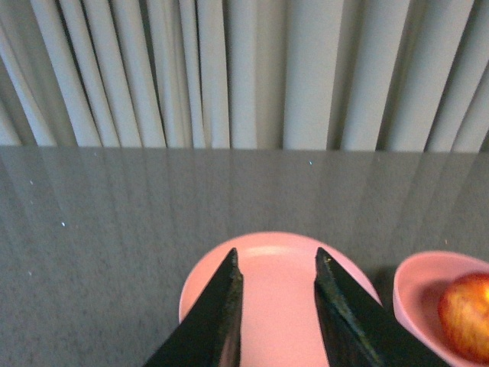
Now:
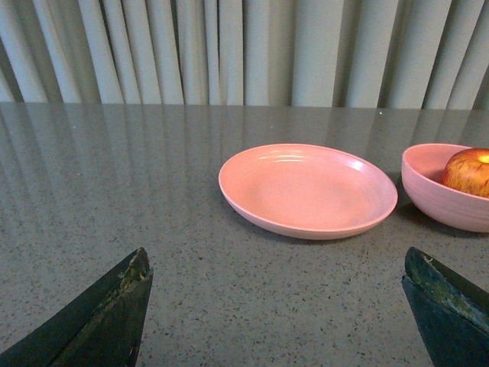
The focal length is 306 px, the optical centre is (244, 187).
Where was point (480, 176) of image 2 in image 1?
[487, 327]
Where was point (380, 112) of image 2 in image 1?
[378, 159]
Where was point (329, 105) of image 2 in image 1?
[323, 148]
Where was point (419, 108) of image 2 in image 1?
[421, 150]
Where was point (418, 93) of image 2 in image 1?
[419, 137]
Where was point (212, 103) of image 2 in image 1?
[196, 146]
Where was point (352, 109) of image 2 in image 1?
[348, 154]
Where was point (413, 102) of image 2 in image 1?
[415, 143]
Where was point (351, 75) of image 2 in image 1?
[346, 116]
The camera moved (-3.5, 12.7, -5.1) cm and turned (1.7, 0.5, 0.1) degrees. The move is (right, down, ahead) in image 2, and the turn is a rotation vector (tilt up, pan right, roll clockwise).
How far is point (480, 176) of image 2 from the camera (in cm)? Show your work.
Match in image 1: (487, 327)
Lens distortion: small
With the camera's turn undone = (487, 327) rotated by (-1.7, -0.5, -0.1) degrees = (486, 337)
Parallax in y = 337 - 176 = 161 px
Pixels from centre = 337 - 187 = 150 px
Depth = (focal length * move down - pixels from centre * move ahead) / parallax = (306 * 12.7 - 150 * (-5.1)) / 161 = (3886.2 - (-765)) / 161 = 4651.2 / 161 = 28.9 cm
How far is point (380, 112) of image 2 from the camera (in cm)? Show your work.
Match in image 1: (378, 159)
Lens distortion: small
With the camera's turn undone = (378, 159) rotated by (-1.7, -0.5, -0.1) degrees = (374, 168)
Parallax in y = 168 - 112 = 56 px
Pixels from centre = 168 - 187 = -19 px
Depth = (focal length * move down - pixels from centre * move ahead) / parallax = (306 * 12.7 - (-19) * (-5.1)) / 56 = (3886.2 - 96.9) / 56 = 3789.3 / 56 = 67.7 cm
